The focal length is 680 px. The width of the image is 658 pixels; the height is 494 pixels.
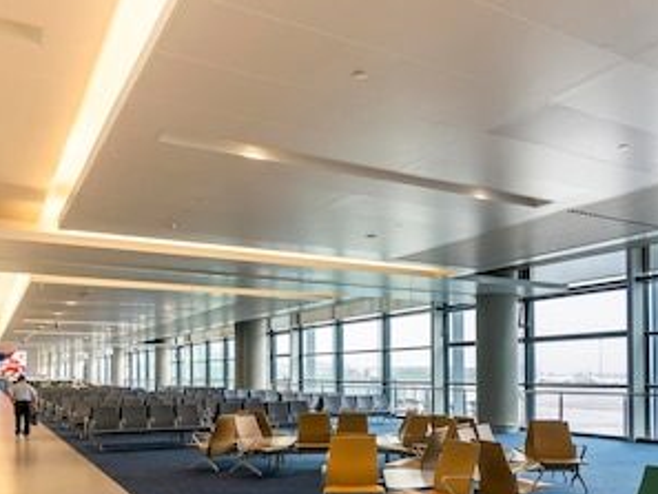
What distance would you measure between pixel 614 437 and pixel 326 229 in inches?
325

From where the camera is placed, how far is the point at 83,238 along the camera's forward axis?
1105cm

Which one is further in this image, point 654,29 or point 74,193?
point 74,193

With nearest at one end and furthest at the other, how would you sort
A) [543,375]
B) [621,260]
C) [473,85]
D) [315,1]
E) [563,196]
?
[315,1], [473,85], [563,196], [621,260], [543,375]

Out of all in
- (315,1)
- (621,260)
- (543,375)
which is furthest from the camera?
(543,375)

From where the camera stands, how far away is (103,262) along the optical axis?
1231 centimetres

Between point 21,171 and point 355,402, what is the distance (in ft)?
36.8

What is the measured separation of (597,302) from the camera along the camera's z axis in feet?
49.2

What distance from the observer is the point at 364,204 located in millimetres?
8892

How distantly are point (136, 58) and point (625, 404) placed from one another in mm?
12273

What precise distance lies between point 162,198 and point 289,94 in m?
3.69

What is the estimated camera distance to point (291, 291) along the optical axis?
16.7 meters

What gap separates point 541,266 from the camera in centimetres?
1408

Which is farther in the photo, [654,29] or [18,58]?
[18,58]

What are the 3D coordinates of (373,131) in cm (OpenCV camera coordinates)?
(42, -103, 628)

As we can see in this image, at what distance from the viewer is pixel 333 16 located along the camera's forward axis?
167 inches

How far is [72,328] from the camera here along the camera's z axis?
1243 inches

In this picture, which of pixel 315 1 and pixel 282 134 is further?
pixel 282 134

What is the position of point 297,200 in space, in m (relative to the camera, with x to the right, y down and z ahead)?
(-0.37, -0.57, 8.76)

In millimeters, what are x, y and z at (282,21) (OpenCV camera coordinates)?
(-271, -1361, 4315)

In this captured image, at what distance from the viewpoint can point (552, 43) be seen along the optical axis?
4498 mm

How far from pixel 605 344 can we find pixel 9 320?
22485 millimetres

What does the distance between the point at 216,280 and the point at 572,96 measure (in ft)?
36.3
